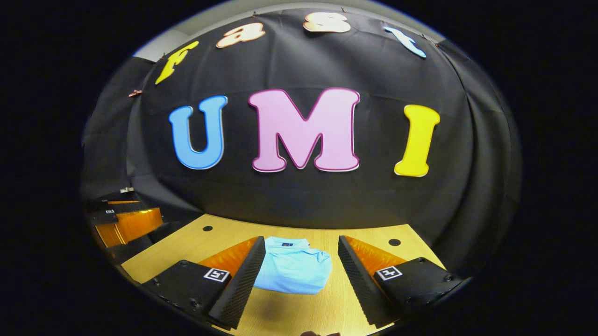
Is it the case that the surface at (280, 113) lies farther from the camera than the surface at (231, 240)?

No

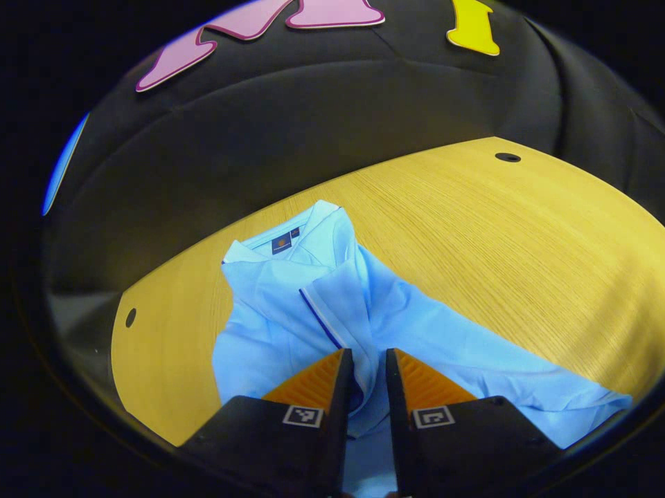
Is it the case that the surface at (332, 262) lies farther from the camera than the light blue shirt at (316, 297)?

Yes

